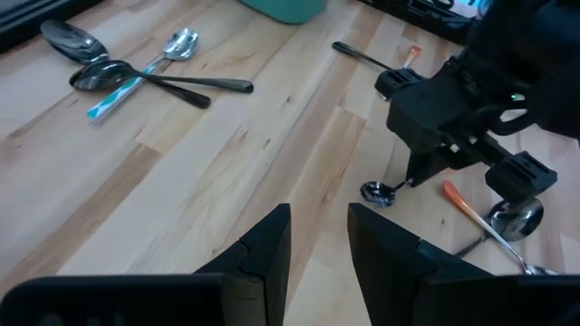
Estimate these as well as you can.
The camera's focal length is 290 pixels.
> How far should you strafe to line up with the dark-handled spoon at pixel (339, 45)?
6.1 cm right.
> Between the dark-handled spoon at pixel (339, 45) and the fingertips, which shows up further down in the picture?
The fingertips are further down in the picture.
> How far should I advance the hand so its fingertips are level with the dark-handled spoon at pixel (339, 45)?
40.0 cm or so.
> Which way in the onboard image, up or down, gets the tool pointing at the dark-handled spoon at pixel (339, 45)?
Looks like up.
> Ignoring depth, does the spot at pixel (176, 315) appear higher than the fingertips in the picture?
No.
